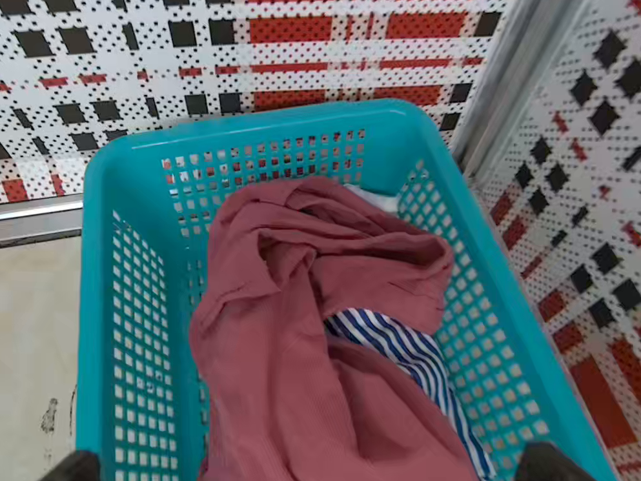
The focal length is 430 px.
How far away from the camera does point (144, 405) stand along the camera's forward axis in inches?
10.67

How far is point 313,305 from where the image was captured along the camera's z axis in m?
0.296

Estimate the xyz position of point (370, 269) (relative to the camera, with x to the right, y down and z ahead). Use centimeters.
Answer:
(3.5, 1.9, 30.9)

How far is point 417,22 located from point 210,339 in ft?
0.935

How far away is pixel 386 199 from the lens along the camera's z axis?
1.237ft

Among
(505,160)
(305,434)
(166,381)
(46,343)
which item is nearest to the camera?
(305,434)

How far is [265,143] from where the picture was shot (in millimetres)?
343

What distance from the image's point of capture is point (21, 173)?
1.281 ft

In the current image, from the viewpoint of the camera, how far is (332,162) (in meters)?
0.373

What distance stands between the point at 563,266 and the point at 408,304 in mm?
181

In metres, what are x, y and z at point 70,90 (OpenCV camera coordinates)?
(-0.200, -0.111, 0.336)

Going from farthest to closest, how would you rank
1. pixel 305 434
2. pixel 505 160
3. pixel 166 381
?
pixel 505 160 > pixel 166 381 > pixel 305 434

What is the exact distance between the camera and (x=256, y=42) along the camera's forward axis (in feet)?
1.129

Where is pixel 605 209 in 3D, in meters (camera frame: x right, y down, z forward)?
(0.219, -0.022, 0.344)

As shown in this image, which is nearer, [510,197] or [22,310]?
[22,310]

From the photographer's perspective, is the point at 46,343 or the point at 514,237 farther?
the point at 514,237

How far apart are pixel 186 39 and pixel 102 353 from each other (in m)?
0.222

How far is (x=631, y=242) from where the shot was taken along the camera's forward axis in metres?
0.327

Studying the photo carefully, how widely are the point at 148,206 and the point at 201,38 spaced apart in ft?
0.426

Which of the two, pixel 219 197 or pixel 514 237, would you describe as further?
pixel 514 237

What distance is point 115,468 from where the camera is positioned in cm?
21.9

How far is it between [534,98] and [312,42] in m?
0.207
